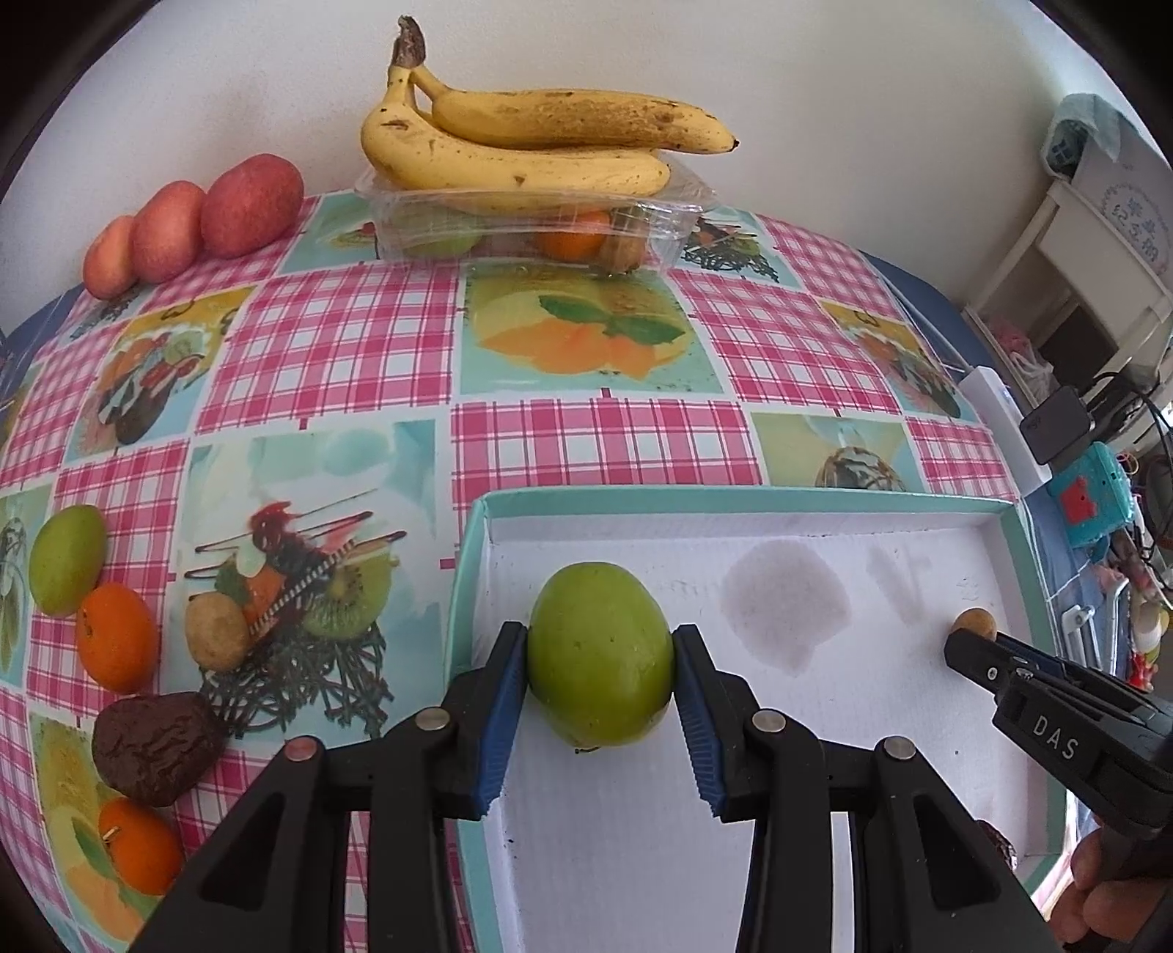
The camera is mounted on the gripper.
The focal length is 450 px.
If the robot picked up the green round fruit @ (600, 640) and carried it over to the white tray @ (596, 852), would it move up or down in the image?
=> Down.
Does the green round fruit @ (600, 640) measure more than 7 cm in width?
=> No.
